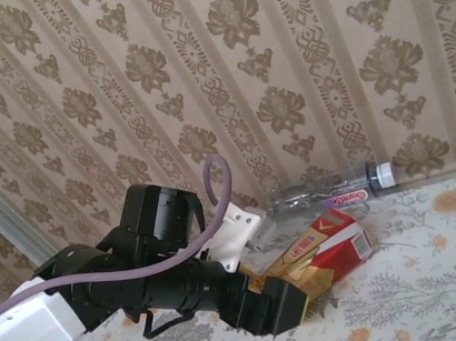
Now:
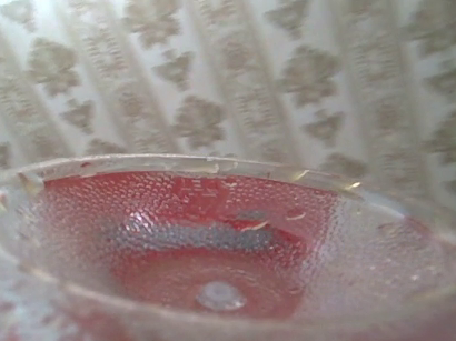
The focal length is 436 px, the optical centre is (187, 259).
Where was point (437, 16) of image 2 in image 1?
out of view
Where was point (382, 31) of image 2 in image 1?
out of view
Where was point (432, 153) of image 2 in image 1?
out of view
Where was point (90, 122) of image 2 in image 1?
out of view
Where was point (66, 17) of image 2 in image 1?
out of view
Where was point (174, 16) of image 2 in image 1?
out of view
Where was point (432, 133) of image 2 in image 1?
out of view
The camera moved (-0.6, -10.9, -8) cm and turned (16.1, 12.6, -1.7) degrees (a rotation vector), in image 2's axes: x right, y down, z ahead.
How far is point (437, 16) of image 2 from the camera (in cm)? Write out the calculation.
Match in image 1: out of view, so can't triangulate
Depth ≈ 45.5 cm
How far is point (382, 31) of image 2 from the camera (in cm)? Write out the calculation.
Match in image 1: out of view, so can't triangulate
Depth ≈ 47.1 cm
